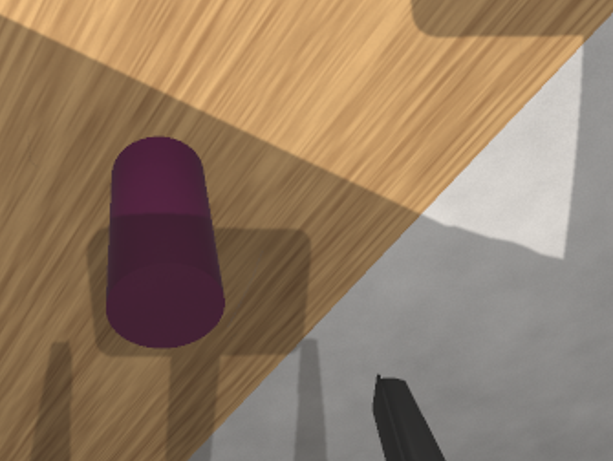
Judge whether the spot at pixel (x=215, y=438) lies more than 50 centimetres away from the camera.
No
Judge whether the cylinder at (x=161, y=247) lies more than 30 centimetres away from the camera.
No
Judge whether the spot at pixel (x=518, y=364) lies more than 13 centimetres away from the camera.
Yes
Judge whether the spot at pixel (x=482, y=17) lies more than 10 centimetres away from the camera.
Yes
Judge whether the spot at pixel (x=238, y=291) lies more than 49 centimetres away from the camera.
No
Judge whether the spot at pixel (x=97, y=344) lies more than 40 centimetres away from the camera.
No
